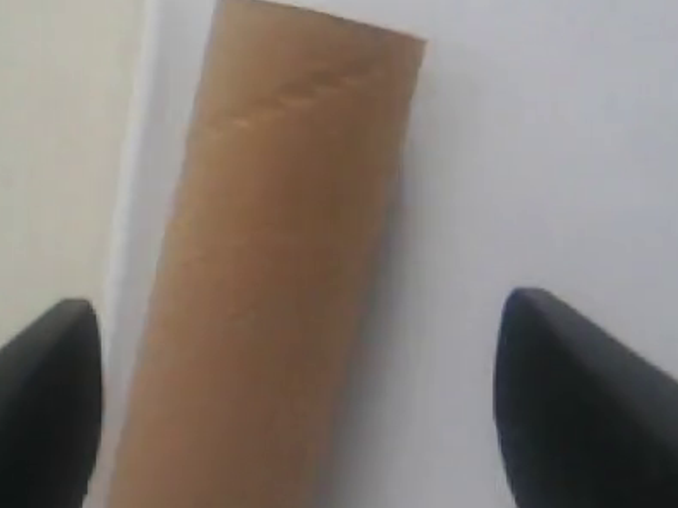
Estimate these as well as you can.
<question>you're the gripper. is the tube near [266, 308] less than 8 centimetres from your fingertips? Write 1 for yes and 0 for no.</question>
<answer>1</answer>
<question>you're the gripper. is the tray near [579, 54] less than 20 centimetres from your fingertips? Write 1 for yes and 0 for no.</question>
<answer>1</answer>
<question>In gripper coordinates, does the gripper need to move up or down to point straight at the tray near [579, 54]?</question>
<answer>up</answer>
